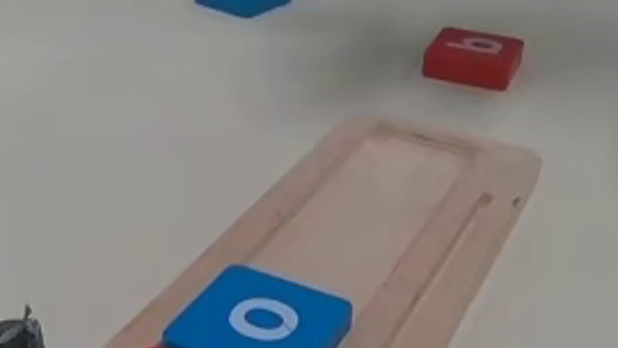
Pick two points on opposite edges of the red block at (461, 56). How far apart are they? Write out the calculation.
Real size ~ 3.3 cm
Endpoints: (427, 51), (517, 66)
Size in pixels = sqrt((517 - 427)**2 + (66 - 51)**2) = 91 px
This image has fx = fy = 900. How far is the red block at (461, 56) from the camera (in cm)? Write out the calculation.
Depth = focal length * real size / size in pixels = 900 * 3.3 / 91 = 32.6 cm
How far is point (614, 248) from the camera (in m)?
0.237
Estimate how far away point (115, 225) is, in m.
0.236
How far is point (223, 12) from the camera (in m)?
0.381
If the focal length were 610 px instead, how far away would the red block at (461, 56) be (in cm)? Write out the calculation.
Depth = focal length * real size / size in pixels = 610 * 3.3 / 91 = 22.1 cm
